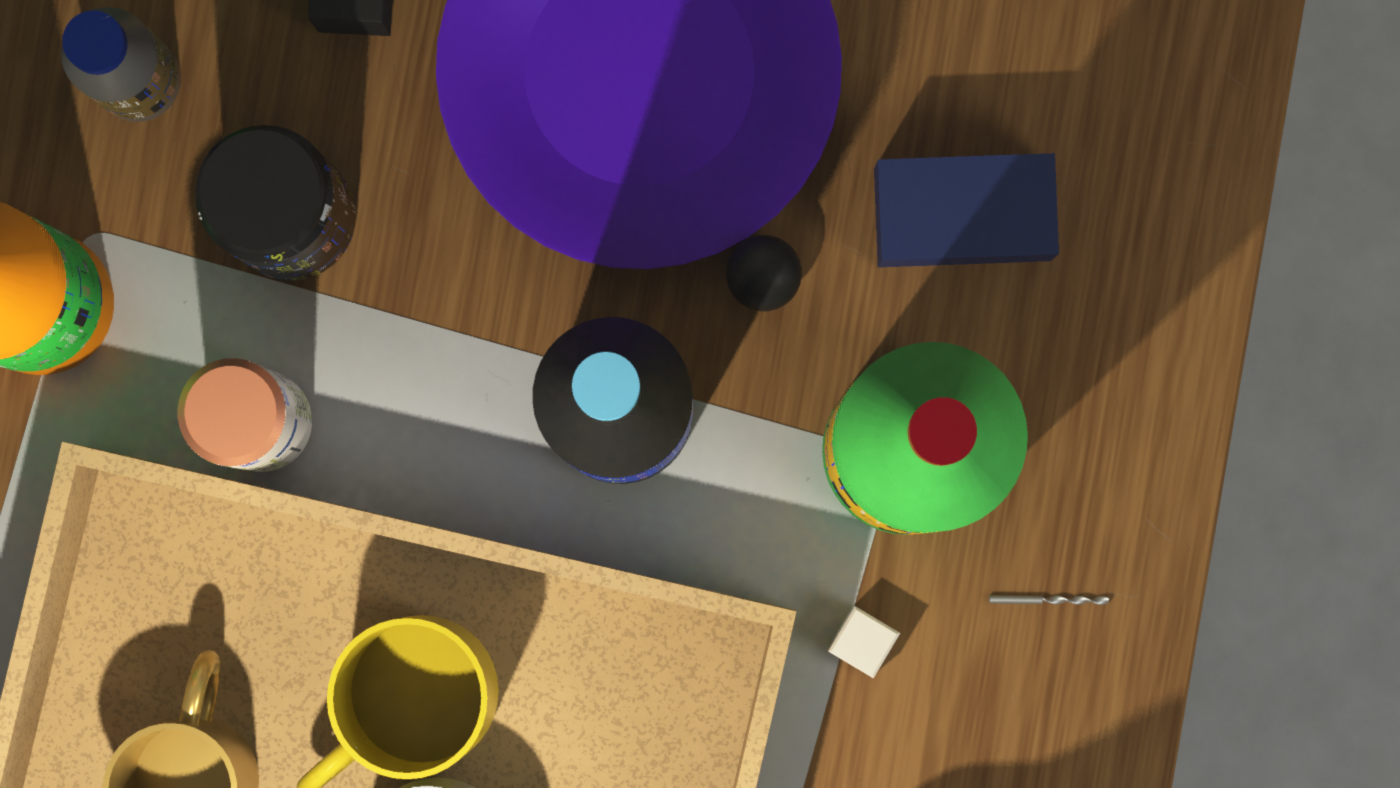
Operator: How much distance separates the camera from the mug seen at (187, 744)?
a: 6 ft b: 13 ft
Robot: a
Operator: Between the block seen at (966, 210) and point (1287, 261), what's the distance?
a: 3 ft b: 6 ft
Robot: a
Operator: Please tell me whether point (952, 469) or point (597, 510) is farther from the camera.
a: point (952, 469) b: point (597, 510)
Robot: b
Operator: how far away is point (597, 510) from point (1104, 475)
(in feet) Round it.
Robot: 1 ft
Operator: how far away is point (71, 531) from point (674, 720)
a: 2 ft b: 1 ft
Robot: b
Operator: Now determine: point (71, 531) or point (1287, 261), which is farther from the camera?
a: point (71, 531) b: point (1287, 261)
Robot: b
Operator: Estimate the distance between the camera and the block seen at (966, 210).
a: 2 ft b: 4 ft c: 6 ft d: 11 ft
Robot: c
